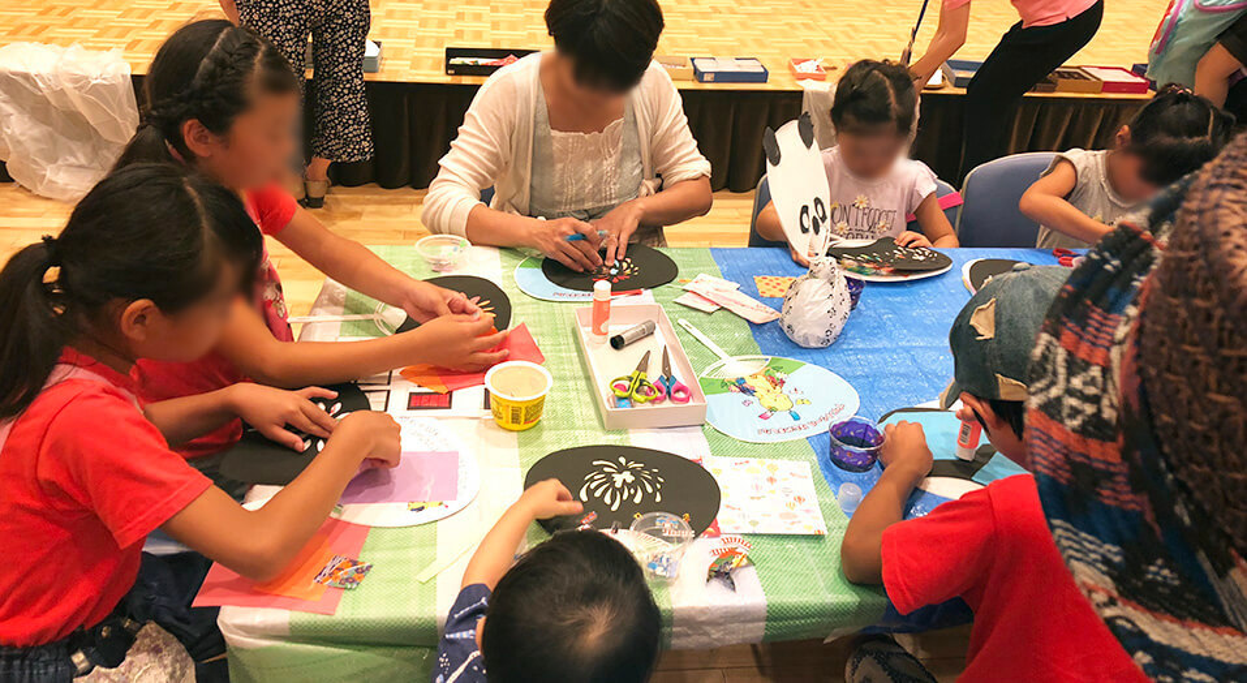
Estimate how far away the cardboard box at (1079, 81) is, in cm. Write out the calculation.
Endpoints: (1049, 78), (1100, 80)
True span: about 25.4 cm
Apparent span = sqrt((1100 - 1049)^2 + (80 - 78)^2) = 51 px
Focal length: about 850 px
Depth = focal length * true span / apparent span = 850 * 25.4 / 51 = 423.3 cm
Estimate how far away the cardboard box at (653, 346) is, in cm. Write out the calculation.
Endpoints: (576, 310), (704, 422)
True span: about 32.2 cm
Apparent span = sqrt((704 - 576)^2 + (422 - 310)^2) = 170 px
Depth = focal length * true span / apparent span = 850 * 32.2 / 170 = 161.0 cm
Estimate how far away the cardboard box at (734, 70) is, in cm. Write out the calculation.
Endpoints: (692, 69), (767, 70)
True span: about 35.5 cm
Apparent span = sqrt((767 - 692)^2 + (70 - 69)^2) = 75 px
Depth = focal length * true span / apparent span = 850 * 35.5 / 75 = 402.3 cm
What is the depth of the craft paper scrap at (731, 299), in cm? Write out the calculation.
Endpoints: (694, 278), (776, 319)
True span: about 20.2 cm
Apparent span = sqrt((776 - 694)^2 + (319 - 278)^2) = 92 px
Depth = focal length * true span / apparent span = 850 * 20.2 / 92 = 186.6 cm
